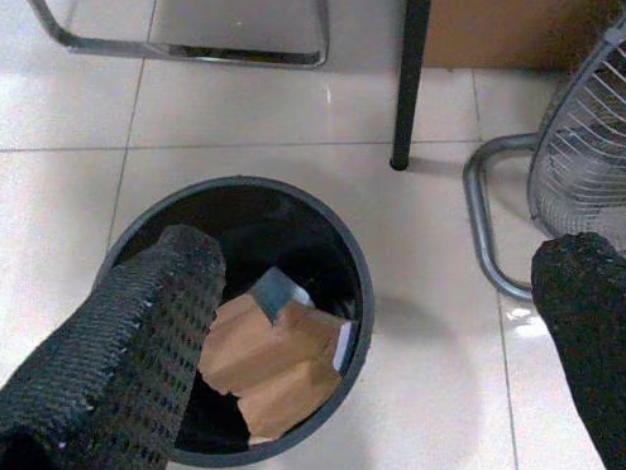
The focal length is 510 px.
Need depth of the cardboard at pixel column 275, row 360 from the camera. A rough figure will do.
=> about 56 cm
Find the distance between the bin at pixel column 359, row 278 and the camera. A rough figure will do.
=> about 45 cm
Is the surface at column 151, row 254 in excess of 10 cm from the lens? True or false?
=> false
